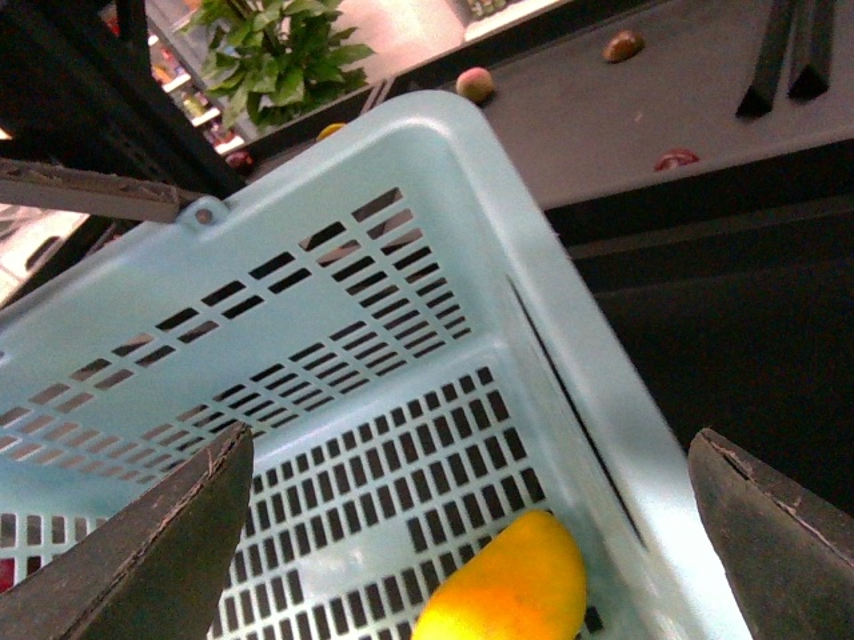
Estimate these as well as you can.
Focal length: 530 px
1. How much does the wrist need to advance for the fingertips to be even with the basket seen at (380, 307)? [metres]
Approximately 0.189 metres.
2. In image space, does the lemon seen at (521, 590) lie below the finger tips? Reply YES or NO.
YES.
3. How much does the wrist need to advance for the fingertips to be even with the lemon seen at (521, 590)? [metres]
Approximately 0.078 metres.
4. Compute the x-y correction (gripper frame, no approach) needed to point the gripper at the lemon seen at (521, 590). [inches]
You'd move 1.4 inches to the right and 6.4 inches down.
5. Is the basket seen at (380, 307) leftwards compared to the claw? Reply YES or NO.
YES
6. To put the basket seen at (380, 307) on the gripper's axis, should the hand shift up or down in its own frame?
Go down.
